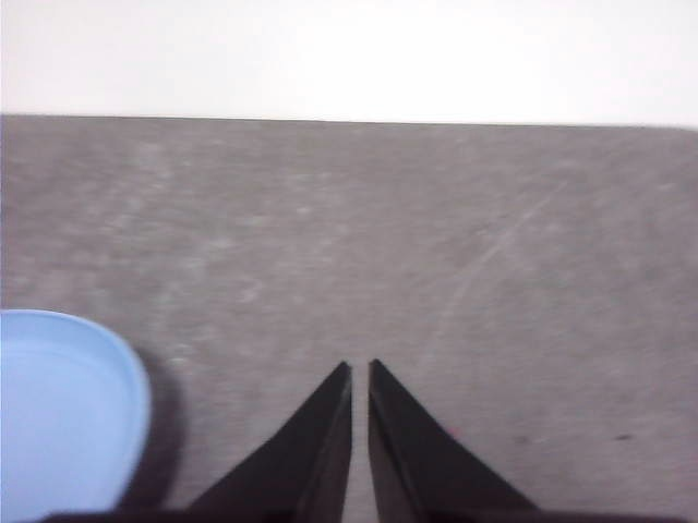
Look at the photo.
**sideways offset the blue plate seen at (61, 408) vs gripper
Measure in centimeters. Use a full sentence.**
Measured left/right from the fingertips, the blue plate seen at (61, 408) sits 15.6 cm left.

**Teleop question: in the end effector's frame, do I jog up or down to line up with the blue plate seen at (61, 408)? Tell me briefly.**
Move down.

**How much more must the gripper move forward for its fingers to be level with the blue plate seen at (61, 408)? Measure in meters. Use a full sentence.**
The gripper's remaining advance to be level with the blue plate seen at (61, 408) is 0.109 m.

